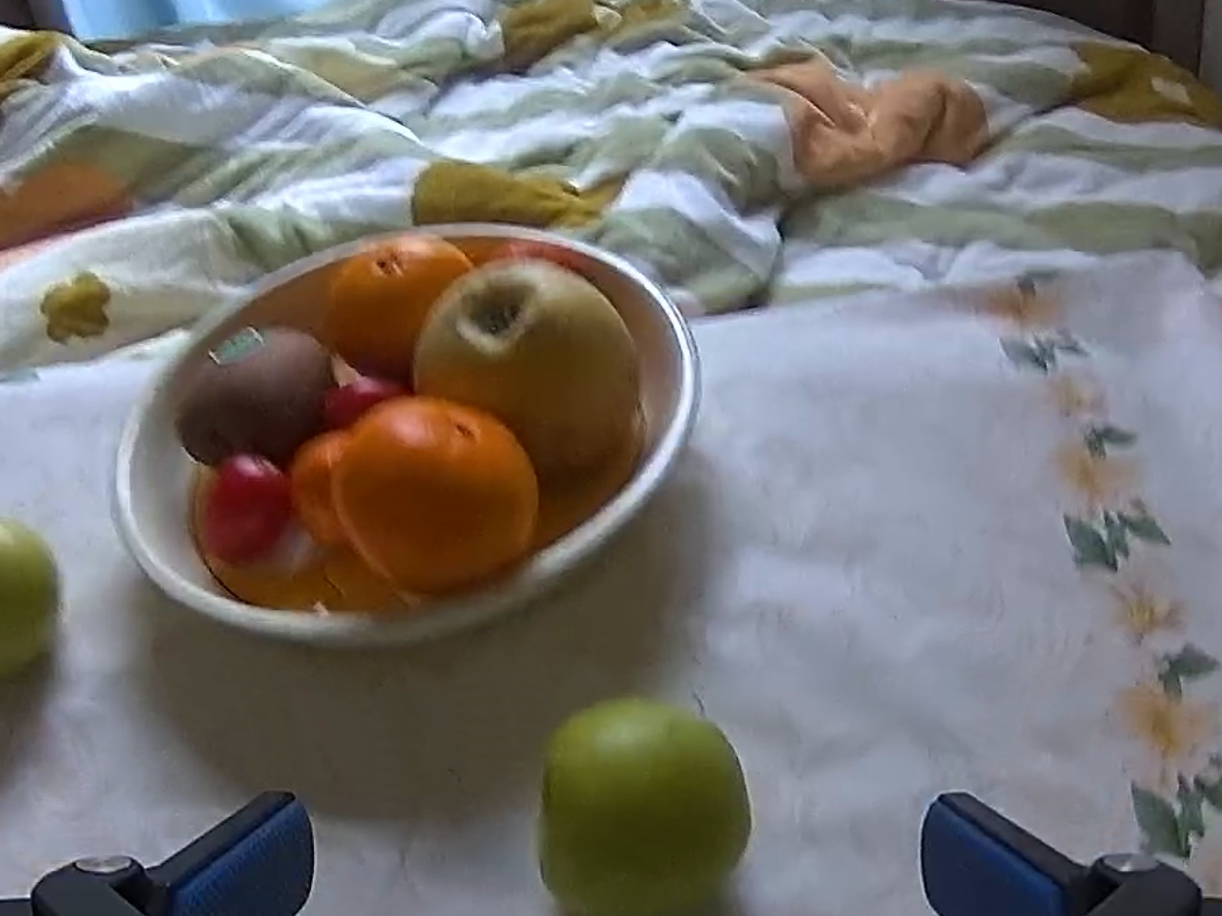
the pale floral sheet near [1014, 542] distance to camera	301 millimeters
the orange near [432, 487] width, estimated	52 millimeters
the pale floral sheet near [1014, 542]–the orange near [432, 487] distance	179 millimeters
